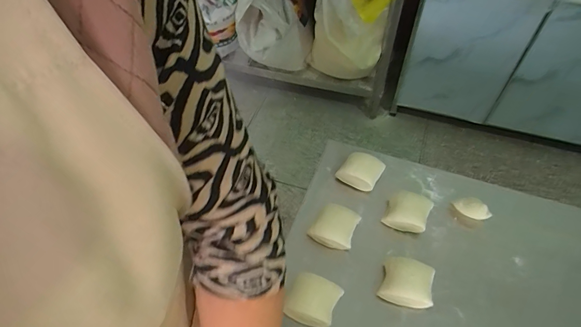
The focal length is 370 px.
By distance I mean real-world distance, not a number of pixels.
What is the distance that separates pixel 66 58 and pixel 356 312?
504 millimetres

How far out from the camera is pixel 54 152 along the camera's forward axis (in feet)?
0.466

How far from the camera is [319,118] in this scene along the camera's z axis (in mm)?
1661

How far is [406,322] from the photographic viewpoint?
1.719 ft

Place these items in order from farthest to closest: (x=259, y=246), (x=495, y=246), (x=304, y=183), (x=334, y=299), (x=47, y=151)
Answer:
(x=304, y=183) > (x=495, y=246) > (x=334, y=299) > (x=259, y=246) > (x=47, y=151)

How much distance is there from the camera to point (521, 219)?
588 mm

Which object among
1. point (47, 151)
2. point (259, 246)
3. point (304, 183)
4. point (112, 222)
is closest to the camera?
point (47, 151)

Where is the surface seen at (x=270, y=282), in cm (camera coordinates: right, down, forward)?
(-1.7, 10.4, 32.6)

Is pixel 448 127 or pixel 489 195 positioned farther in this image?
pixel 448 127

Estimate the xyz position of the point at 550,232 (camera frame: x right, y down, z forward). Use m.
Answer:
(0.402, 0.106, 0.579)

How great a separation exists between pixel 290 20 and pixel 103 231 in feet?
4.578

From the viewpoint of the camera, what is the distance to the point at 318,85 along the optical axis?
163.9 centimetres

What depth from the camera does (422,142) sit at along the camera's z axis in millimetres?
1653

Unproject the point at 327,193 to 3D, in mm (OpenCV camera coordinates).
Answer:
(64, 53, 659)

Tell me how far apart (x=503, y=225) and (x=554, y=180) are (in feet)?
4.173

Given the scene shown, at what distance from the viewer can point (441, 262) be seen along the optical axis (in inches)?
22.26

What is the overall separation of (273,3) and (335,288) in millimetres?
1191

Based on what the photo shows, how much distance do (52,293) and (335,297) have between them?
41.3 cm

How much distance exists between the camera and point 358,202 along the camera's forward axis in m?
0.627

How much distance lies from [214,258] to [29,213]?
191mm

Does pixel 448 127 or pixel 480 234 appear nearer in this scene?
pixel 480 234

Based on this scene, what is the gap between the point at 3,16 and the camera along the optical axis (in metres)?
0.121

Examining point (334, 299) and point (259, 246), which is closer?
point (259, 246)
